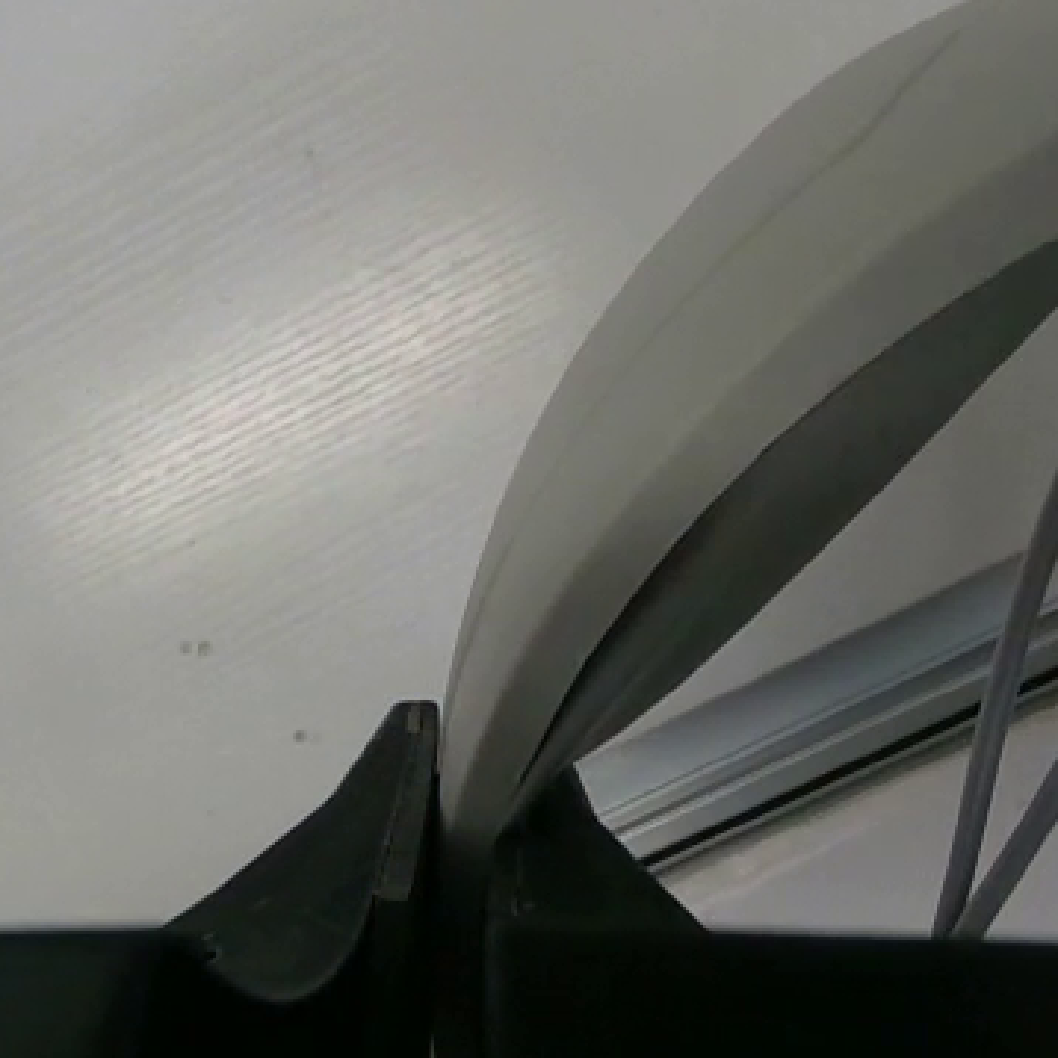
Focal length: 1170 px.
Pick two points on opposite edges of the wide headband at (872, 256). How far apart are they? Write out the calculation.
True span ≈ 2.9 cm
Endpoints: (772, 128), (976, 389)
Span in the image = √((976 − 772)² + (389 − 128)²) = 331 px
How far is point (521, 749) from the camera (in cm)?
10.0
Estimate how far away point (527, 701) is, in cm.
9.8
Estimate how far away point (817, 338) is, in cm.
8.2
